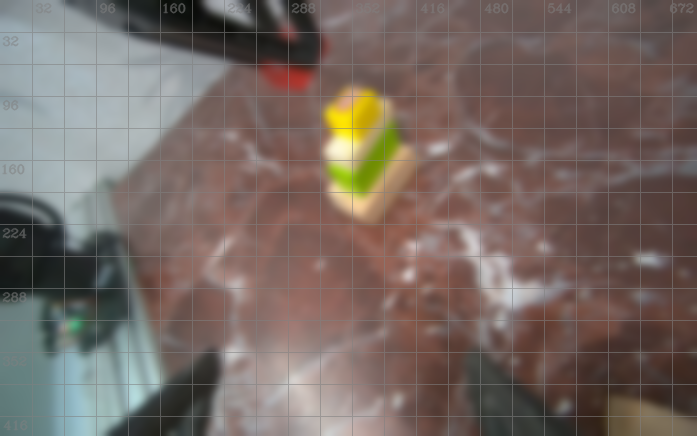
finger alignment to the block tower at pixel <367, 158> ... 25 mm to the right, 39 mm up
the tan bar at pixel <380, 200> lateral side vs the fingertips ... right
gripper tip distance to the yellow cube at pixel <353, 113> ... 144 mm
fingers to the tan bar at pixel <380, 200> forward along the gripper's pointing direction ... 142 mm
